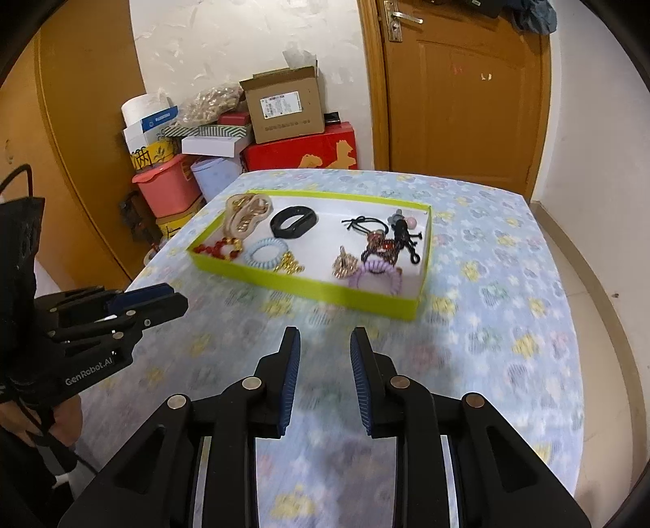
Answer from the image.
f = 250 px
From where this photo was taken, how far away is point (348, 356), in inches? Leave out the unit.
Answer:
8
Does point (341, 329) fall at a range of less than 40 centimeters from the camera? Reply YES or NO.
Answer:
YES
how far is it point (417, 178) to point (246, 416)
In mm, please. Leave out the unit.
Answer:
438
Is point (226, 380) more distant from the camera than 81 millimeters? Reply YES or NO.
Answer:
YES
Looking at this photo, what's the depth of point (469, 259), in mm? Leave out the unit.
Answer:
255
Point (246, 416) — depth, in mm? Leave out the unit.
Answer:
62
